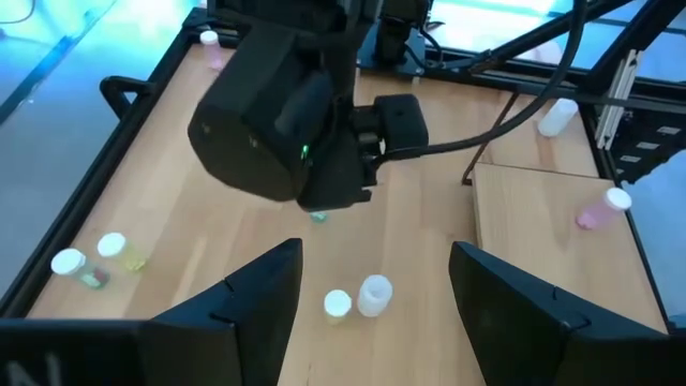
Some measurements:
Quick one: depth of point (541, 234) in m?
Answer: 0.429 m
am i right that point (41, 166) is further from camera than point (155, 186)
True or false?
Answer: true
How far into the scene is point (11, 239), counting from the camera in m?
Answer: 1.310 m
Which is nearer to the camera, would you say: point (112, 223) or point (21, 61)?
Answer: point (112, 223)
